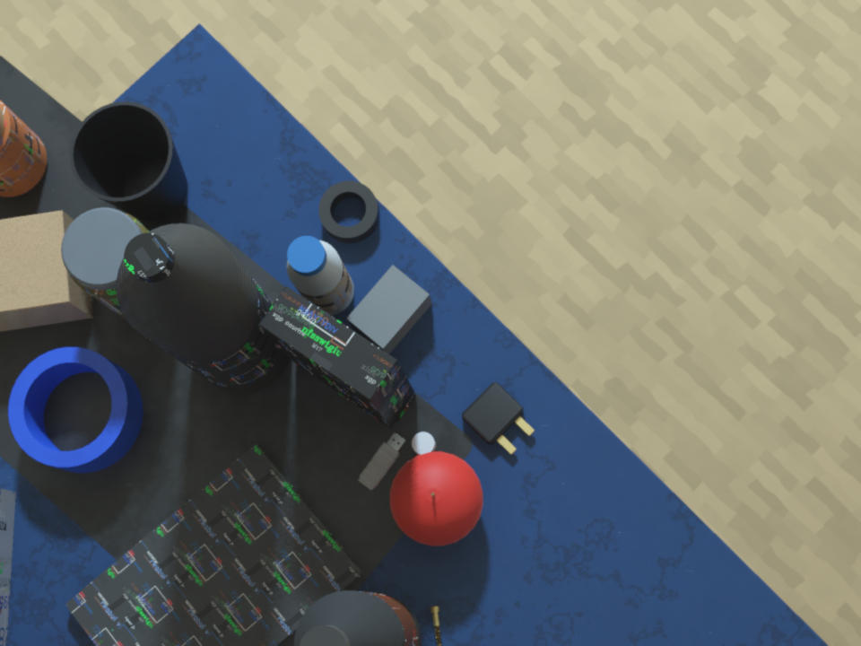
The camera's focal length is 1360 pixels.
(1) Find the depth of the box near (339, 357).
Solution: 40.1 inches.
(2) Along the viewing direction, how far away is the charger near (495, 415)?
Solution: 45.6 inches.
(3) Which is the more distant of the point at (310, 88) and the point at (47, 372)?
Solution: The point at (310, 88), I'd say.
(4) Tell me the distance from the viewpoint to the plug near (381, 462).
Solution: Roughly 45.8 inches from the viewpoint.
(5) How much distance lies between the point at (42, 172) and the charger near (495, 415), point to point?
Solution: Just about 18.4 inches.
